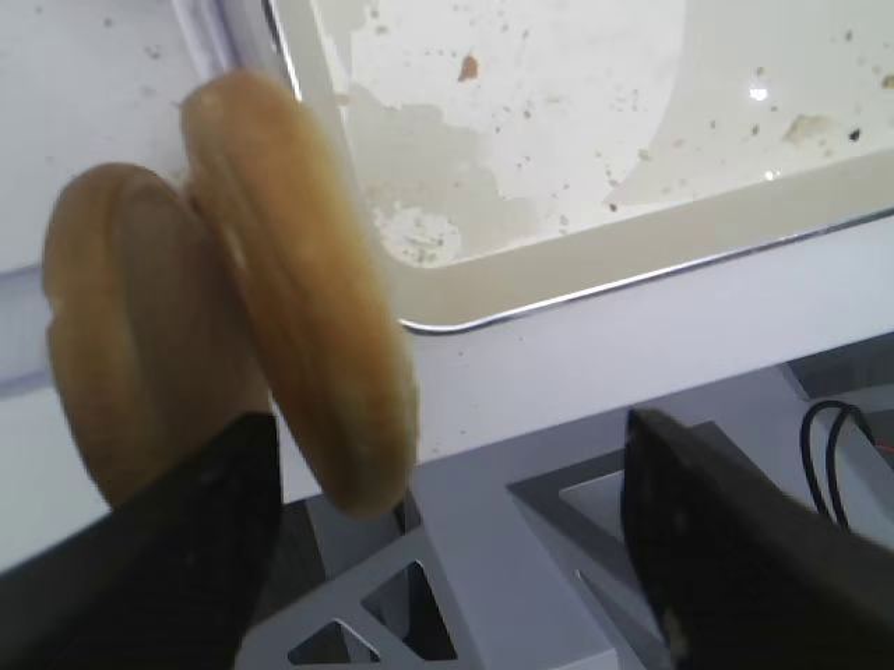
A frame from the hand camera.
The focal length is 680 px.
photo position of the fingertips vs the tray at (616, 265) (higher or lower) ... lower
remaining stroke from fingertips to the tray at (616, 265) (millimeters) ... 85
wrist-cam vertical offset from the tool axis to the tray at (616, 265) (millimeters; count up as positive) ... +8
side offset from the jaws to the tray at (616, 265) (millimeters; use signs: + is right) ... +49
